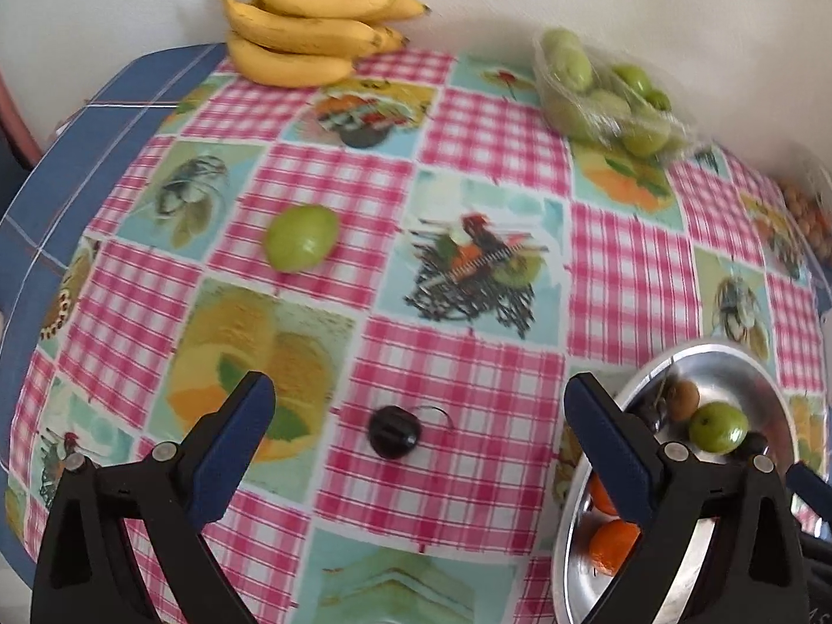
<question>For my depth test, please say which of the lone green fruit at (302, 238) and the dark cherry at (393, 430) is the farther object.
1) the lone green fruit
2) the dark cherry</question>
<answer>1</answer>
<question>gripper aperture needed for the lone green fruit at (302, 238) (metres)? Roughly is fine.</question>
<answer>0.05 m</answer>
